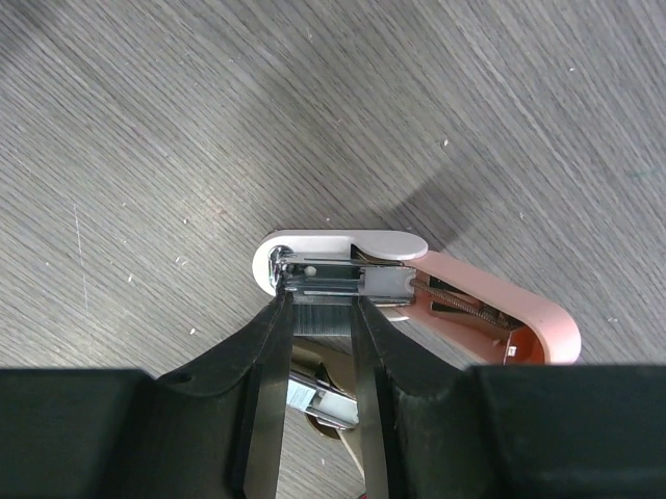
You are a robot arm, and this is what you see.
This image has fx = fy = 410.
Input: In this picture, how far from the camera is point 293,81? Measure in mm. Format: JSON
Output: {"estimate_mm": 143}
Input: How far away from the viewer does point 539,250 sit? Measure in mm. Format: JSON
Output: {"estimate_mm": 171}
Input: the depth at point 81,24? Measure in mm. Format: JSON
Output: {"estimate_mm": 134}
